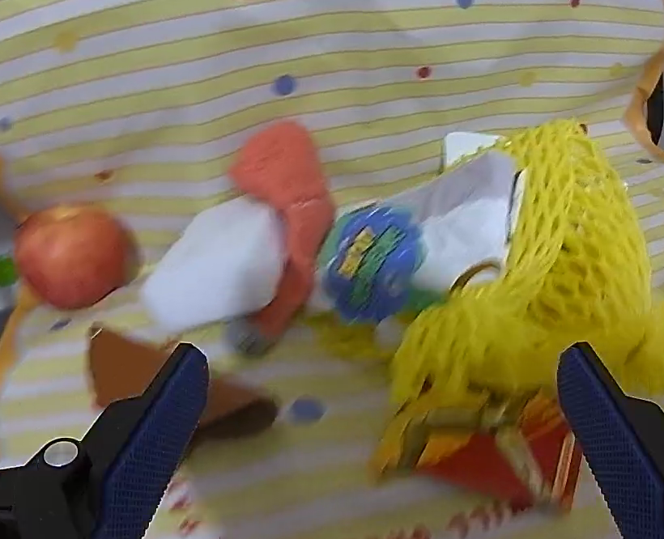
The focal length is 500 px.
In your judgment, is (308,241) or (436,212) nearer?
(436,212)

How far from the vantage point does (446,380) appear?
0.184 metres

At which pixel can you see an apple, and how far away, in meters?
(73, 254), 0.289 meters

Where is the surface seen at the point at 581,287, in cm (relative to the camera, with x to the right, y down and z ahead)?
(10.6, 1.0, 19.6)

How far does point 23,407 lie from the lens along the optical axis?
249 millimetres

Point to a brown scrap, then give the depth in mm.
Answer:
(125, 367), 255 mm

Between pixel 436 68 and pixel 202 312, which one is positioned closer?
pixel 202 312

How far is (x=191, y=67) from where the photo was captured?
273mm

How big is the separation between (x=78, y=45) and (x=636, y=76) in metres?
0.449

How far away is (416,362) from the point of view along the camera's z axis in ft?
0.607

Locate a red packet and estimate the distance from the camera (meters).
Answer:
(490, 456), 0.192 meters

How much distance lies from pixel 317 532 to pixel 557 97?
36.5cm

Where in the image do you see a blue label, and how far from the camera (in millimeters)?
[376,254], 235 millimeters

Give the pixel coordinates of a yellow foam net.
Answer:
(546, 266)

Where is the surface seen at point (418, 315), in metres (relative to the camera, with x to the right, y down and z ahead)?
(0.035, 0.019, 0.202)

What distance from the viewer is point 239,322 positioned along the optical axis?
0.256 m

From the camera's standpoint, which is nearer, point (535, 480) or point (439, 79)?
point (535, 480)

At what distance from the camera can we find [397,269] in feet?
0.740

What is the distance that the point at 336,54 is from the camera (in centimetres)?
29.7

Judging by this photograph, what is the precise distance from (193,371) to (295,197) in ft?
0.599

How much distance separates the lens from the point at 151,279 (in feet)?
0.845

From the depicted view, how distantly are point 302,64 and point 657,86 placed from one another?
0.347 m

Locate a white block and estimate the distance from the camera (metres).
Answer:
[214,266], 0.255 metres
